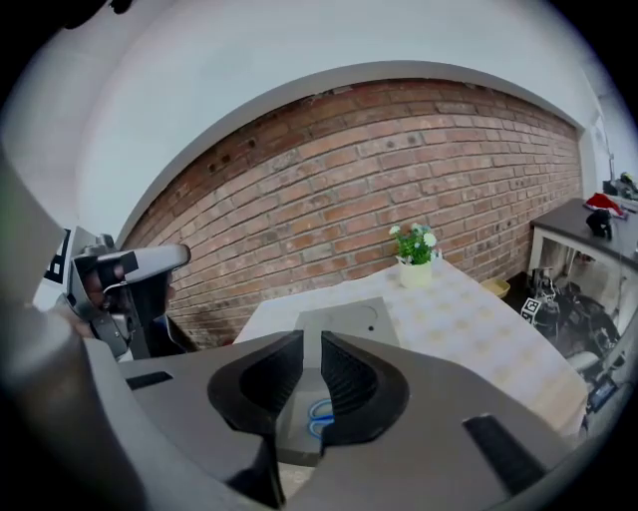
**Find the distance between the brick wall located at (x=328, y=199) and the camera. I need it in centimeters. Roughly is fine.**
That's 50 centimeters.

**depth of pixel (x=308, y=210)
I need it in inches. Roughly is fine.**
Depth: 20 inches.

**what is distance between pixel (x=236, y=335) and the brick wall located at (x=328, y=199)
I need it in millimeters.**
Close to 901 millimeters.

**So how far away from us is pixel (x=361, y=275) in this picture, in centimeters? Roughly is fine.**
I'd say 58 centimeters.

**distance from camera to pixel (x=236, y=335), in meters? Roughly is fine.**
Roughly 0.79 meters from the viewpoint.

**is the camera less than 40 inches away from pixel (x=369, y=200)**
yes

